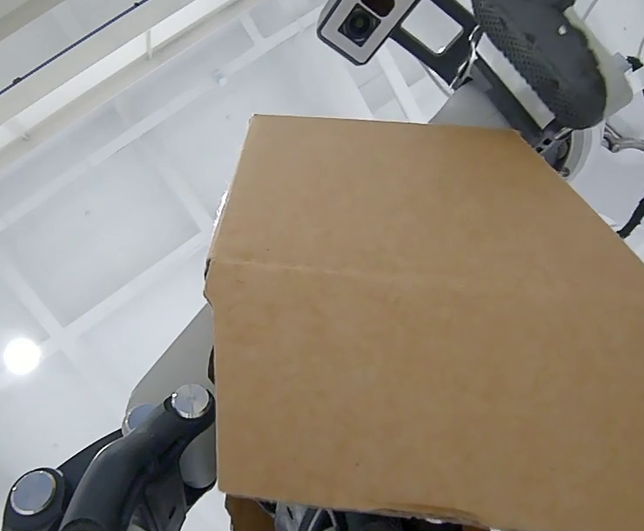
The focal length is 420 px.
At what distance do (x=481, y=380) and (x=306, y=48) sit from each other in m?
4.184

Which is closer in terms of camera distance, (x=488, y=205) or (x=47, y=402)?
(x=488, y=205)

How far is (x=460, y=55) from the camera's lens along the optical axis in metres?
0.251

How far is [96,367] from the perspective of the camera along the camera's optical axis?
3.784 m

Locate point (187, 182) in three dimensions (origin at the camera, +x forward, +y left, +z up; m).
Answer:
(3.723, 1.248, 0.754)

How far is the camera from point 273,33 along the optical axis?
3672 mm

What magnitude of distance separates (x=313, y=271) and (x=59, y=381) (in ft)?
14.896

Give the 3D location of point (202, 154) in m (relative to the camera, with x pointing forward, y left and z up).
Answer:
(3.724, 1.107, 1.003)

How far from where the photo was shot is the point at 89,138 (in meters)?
3.502

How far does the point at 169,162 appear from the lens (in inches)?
144.12

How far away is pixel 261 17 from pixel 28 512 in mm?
4233

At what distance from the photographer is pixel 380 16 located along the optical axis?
0.719ft

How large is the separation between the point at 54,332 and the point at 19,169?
1.545m

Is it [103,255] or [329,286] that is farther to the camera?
[103,255]

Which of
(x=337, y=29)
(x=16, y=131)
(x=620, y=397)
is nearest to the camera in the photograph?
(x=620, y=397)

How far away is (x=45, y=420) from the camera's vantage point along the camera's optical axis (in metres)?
3.645

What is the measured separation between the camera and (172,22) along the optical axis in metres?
3.153

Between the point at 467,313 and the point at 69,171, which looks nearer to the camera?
the point at 467,313

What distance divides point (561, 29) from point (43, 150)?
428.1 cm

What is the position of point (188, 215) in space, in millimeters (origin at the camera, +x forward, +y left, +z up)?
(3839, 1281, 465)

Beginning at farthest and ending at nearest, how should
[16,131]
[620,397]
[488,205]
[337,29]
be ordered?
[16,131]
[337,29]
[488,205]
[620,397]

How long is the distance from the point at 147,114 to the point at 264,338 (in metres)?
4.074

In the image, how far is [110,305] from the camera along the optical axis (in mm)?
3743
